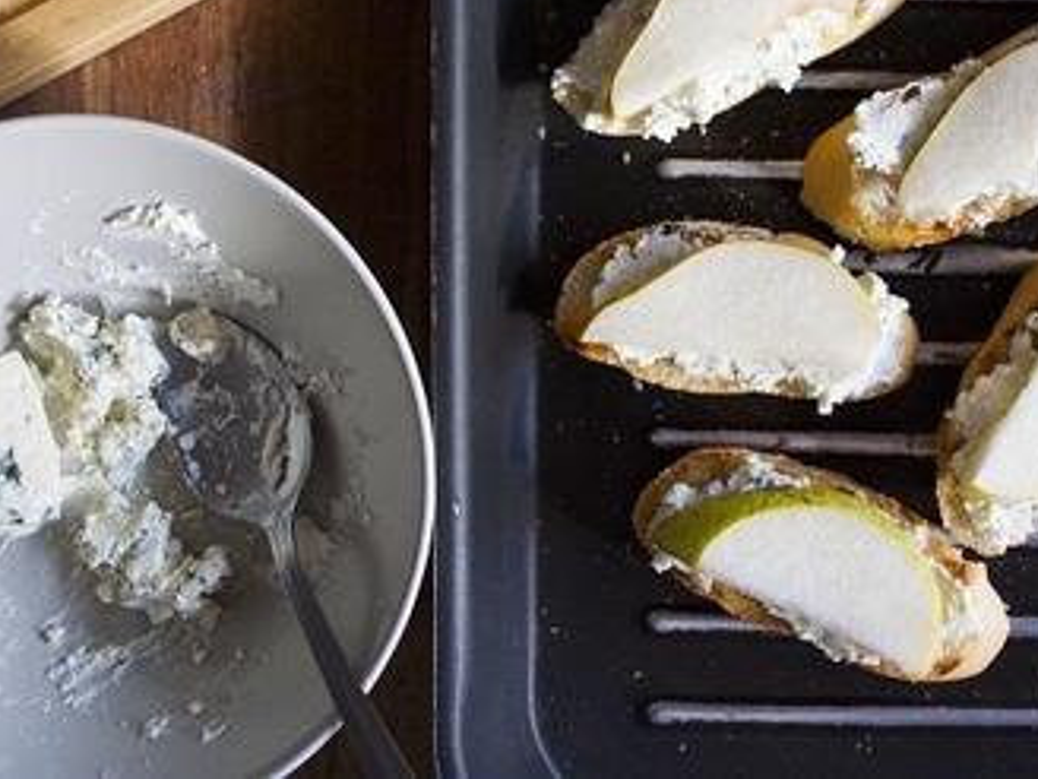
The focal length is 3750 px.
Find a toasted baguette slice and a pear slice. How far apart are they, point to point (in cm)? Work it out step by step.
Toasted baguette slice: at (738, 14), depth ~ 92.8 cm
Pear slice: at (748, 315), depth ~ 93.0 cm
Gap across the image ~ 7.4 cm
Depth gap = 93.0 - 92.8 = 0.2 cm
Distance = sqrt(gap across the image**2 + depth gap**2) = sqrt(7.4**2 + 0.2**2) = 7.4 cm
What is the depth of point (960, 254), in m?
0.949
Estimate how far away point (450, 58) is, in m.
0.928
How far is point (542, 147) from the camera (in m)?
0.953
